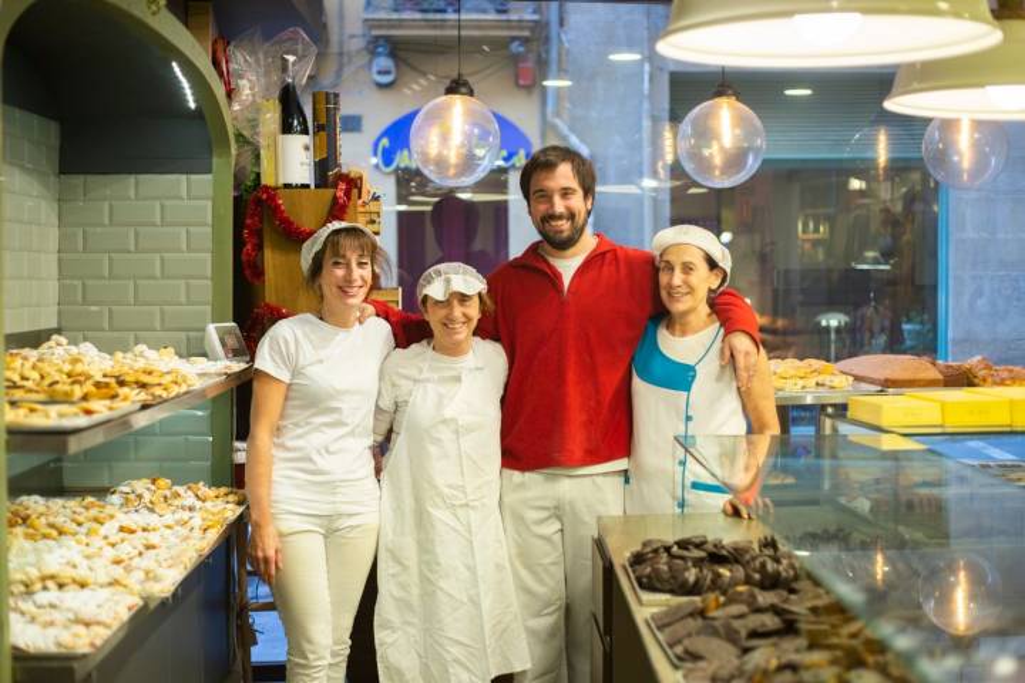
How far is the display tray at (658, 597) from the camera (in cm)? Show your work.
Edge pixels: (625, 559), (692, 598)
Physical span ≈ 17.2 cm
Span in pixels = sqrt((692 - 625)^2 + (598 - 559)^2) = 78 px
Focal length ≈ 1140 px
Depth = focal length * physical span / span in pixels = 1140 * 17.2 / 78 = 251.4 cm
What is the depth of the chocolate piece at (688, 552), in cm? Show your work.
Edge pixels: (670, 550), (706, 555)
Physical span ≈ 8.8 cm
Span in pixels = sqrt((706 - 670)^2 + (555 - 550)^2) = 36 px
Depth = focal length * physical span / span in pixels = 1140 * 8.8 / 36 = 278.7 cm
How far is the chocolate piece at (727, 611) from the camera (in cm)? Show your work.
Edge pixels: (705, 614), (750, 609)
Physical span ≈ 9.2 cm
Span in pixels = sqrt((750 - 705)^2 + (614 - 609)^2) = 45 px
Depth = focal length * physical span / span in pixels = 1140 * 9.2 / 45 = 233.1 cm
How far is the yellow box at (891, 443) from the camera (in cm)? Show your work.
Edge pixels: (851, 442), (918, 442)
Physical span ≈ 18.7 cm
Span in pixels = 918 - 851 = 67 px
Depth = focal length * physical span / span in pixels = 1140 * 18.7 / 67 = 318.2 cm
